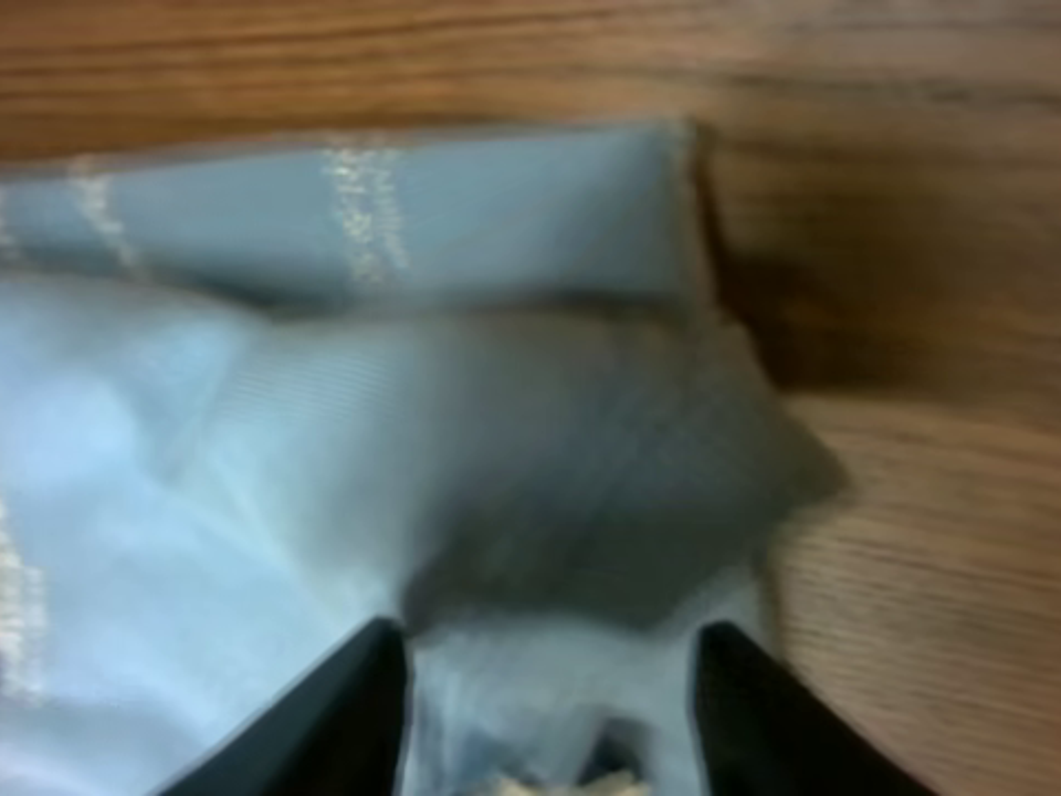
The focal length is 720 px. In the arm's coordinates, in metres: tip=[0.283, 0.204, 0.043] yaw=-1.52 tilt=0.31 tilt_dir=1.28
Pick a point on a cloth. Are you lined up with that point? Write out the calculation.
Cloth: at (297, 388)
Where the gripper would land: (599, 547)
Offset right in the image ~ -0.053 m
Offset up in the image ~ 0.025 m
Image right, in the arm's axes = (cos(yaw), sin(yaw)) = (cos(-1.52), sin(-1.52)) = (0.051, -0.999)
Image up, in the arm's axes = (-sin(yaw), cos(yaw)) = (0.999, 0.051)
Move = offset right * image right + offset up * image up = -0.053 * (0.051, -0.999) + 0.025 * (0.999, 0.051) = (0.022, 0.054) m
Target = tip + move = (0.283, 0.204) + (0.022, 0.054) = (0.305, 0.258) m
Length of the move = sqrt(0.022**2 + 0.054**2) = 0.058 m
Lined up (within 0.02 m)? 0.058 >= 0.02, so no
